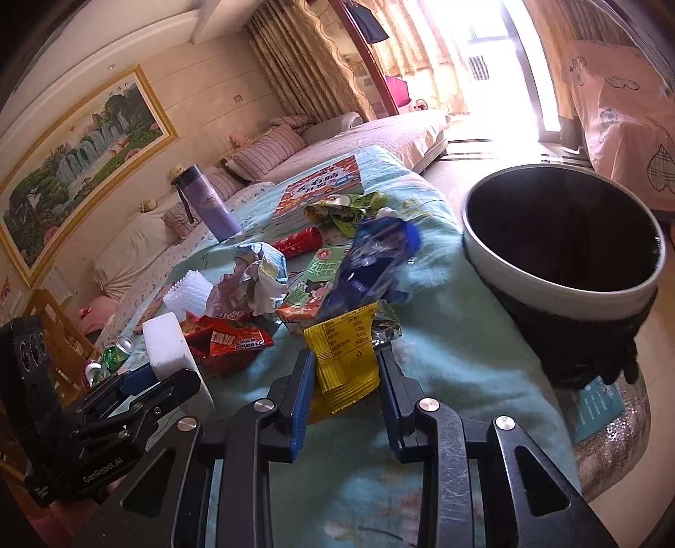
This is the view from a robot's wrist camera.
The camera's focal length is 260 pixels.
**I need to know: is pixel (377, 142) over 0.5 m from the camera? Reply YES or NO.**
YES

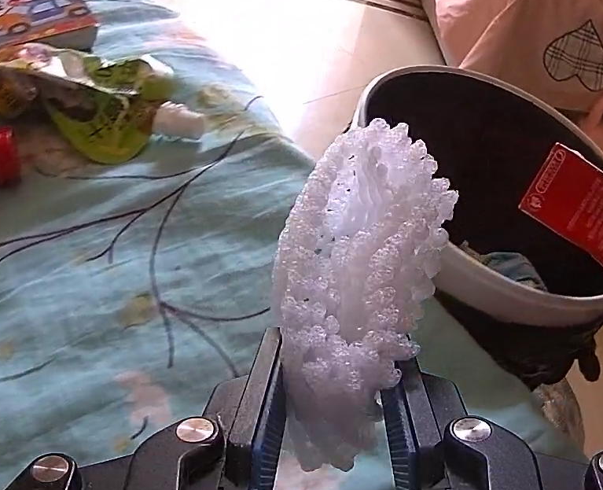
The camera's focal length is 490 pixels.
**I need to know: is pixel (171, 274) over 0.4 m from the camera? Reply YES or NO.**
NO

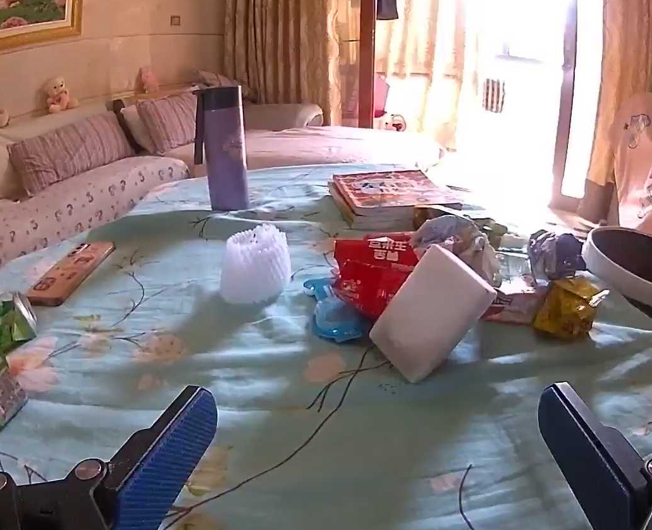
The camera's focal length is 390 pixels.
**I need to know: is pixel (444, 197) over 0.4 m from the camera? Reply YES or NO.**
YES

